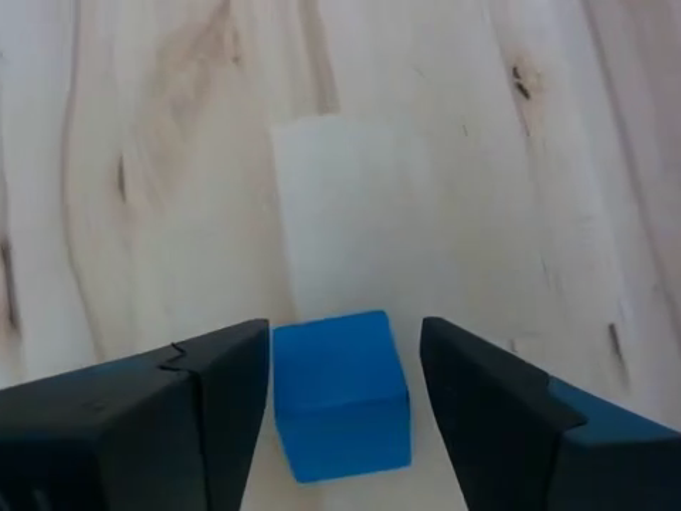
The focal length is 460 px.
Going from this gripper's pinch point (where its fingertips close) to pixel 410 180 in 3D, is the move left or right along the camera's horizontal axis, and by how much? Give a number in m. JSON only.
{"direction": "right", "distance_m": 0.018}

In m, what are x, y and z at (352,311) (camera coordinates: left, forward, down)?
(-0.003, 0.124, 0.015)

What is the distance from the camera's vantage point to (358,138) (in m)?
0.132

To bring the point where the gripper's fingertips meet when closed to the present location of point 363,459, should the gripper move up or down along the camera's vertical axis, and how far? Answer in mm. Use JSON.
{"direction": "down", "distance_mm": 29}

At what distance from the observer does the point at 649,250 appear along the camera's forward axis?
0.421ft

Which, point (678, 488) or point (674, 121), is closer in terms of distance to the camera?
point (678, 488)

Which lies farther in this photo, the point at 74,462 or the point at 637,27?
the point at 637,27

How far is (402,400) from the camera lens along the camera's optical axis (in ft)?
0.333

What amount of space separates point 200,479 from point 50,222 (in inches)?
3.97

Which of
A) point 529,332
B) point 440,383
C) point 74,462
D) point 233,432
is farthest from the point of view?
point 529,332

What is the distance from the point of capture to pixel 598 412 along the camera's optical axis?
0.065 m

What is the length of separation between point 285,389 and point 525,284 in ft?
0.227

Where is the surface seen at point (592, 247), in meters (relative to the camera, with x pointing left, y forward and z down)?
(-0.067, 0.128, -0.002)

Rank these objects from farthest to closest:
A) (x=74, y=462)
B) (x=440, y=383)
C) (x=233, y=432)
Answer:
(x=440, y=383) > (x=233, y=432) > (x=74, y=462)

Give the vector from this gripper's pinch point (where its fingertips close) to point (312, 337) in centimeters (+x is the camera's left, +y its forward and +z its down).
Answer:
(0.8, 0.2, 0.0)

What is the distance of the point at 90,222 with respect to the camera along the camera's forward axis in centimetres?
12.5

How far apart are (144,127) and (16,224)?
0.153 feet

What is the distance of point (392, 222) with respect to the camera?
128mm

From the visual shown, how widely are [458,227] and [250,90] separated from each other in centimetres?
7.2

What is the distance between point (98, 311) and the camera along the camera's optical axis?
4.78 inches

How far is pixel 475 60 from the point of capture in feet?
0.448

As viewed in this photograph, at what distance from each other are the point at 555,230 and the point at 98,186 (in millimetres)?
128

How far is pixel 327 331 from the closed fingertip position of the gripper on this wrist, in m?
0.006

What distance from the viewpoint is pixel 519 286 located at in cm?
12.6

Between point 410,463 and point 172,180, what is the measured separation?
9.9 centimetres

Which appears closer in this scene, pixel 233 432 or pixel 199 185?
pixel 233 432

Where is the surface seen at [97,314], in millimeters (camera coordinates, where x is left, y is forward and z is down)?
(67, 121, 16)
